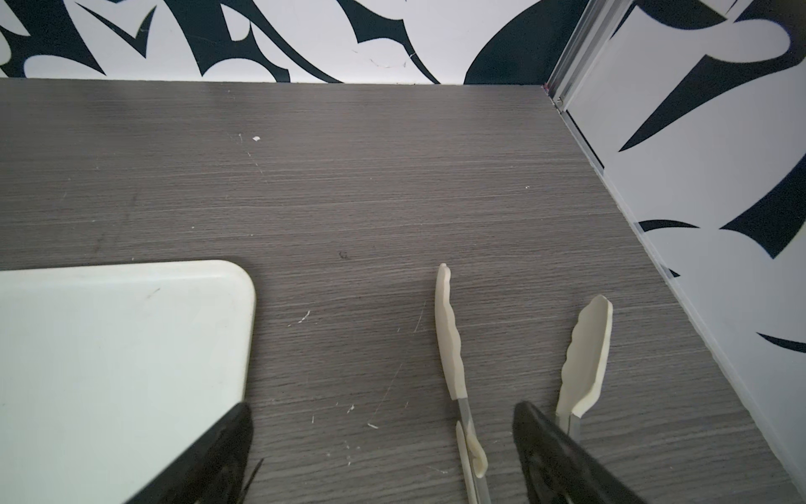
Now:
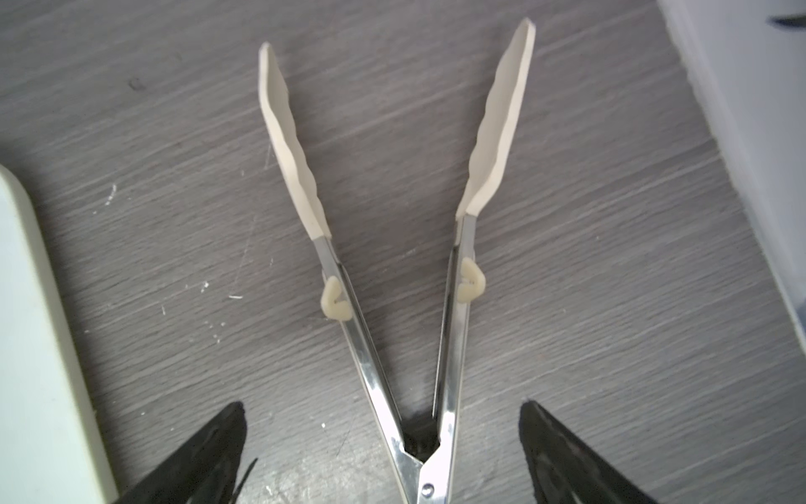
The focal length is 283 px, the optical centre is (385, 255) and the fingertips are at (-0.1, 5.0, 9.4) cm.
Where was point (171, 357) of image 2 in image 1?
[306, 466]
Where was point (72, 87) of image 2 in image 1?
[304, 245]
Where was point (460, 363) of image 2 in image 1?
out of view
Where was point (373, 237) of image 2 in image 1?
[487, 408]
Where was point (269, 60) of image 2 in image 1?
[448, 274]
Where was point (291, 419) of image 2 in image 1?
out of view
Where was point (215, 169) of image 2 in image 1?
[380, 321]
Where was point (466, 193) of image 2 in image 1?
[562, 395]
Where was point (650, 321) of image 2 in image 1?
out of view
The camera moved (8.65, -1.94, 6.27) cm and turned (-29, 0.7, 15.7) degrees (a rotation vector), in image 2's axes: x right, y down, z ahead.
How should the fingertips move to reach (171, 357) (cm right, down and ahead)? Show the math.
Same point in image 1: (306, 466)
Lens distortion: small
With the camera's turn undone = (306, 466) rotated by (29, -0.7, -15.7) degrees = (349, 305)
Disparity in x = 349 - 171 = 178 px
Pixels from centre = 349 - 385 = -36 px
Depth = (focal length · move right - pixels from centre · move ahead) / disparity = (283 · 8.65 - (-36) · 6.27) / 178 = (2447.95 - (-225.72)) / 178 = 2673.67 / 178 = 15.0 cm
Right of the camera ≈ -11.3 cm
Down from the camera ≈ 5.1 cm
From the fingertips = (right, down, depth) - fingertips = (-11.3, 5.1, 15.0) - (-0.1, 5.0, 9.4) = (-11.2, 0.1, 5.6) cm
Is that point where the fingertips would close? no
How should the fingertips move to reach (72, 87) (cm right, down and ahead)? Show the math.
Same point in image 1: (304, 245)
Lens distortion: small
With the camera's turn undone = (304, 245) rotated by (29, -0.7, -15.7) degrees = (267, 115)
Disparity in x = 267 - 72 = 195 px
Pixels from centre = 267 - 385 = -118 px
Depth = (focal length · move right - pixels from centre · move ahead) / disparity = (283 · 8.65 - (-118) · 6.27) / 195 = (2447.95 - (-739.86)) / 195 = 3187.81 / 195 = 16.3 cm
Right of the camera ≈ -18.1 cm
Down from the camera ≈ -9.1 cm
From the fingertips = (right, down, depth) - fingertips = (-18.1, -9.1, 16.3) - (-0.1, 5.0, 9.4) = (-18.0, -14.1, 6.9) cm
Is that point where the fingertips would close? no
